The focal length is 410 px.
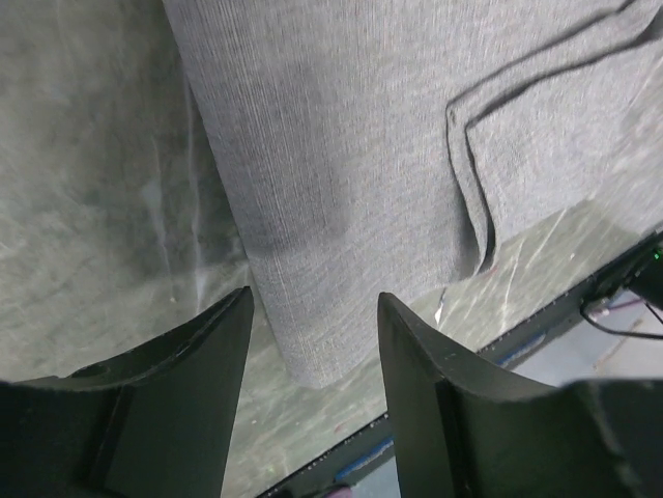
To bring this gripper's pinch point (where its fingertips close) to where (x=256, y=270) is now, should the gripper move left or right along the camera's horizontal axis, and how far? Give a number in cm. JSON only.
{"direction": "left", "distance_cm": 2.2}

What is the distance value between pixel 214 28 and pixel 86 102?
3.8 cm

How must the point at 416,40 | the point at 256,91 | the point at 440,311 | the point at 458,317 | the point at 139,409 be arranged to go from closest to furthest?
the point at 139,409 < the point at 256,91 < the point at 416,40 < the point at 440,311 < the point at 458,317

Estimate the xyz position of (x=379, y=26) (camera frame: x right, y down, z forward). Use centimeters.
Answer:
(1.6, -7.3, 13.1)

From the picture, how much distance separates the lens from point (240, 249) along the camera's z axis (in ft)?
0.52

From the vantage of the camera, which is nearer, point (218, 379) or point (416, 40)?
point (218, 379)

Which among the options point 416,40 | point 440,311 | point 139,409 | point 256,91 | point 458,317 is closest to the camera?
point 139,409

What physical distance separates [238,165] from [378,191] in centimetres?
7.3

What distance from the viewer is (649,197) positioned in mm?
407

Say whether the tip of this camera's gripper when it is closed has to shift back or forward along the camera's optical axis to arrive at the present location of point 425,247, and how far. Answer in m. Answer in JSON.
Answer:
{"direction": "forward", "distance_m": 0.075}

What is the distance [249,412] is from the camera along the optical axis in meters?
0.24

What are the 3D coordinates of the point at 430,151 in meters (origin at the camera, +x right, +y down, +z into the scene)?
(0.045, -0.044, 0.180)

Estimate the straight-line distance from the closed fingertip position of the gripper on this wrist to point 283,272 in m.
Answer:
0.02

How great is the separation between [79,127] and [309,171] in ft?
0.23

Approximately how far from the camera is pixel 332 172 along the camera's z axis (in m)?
0.15

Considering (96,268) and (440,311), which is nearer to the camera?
(96,268)

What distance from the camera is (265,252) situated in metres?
0.15

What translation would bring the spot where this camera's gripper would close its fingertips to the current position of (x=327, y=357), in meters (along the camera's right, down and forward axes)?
(0.005, 0.036, 0.055)

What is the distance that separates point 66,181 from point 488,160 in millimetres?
177

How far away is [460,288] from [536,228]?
0.07 m

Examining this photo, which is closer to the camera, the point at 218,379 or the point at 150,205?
the point at 218,379

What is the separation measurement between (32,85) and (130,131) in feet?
0.08

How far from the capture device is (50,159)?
10.5 cm

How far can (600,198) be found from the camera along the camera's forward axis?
1.102ft

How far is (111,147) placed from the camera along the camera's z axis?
0.11 m

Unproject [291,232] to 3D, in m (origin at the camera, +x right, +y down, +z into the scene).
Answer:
(-0.014, -0.007, 0.148)

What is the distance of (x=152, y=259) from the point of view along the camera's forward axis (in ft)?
0.46
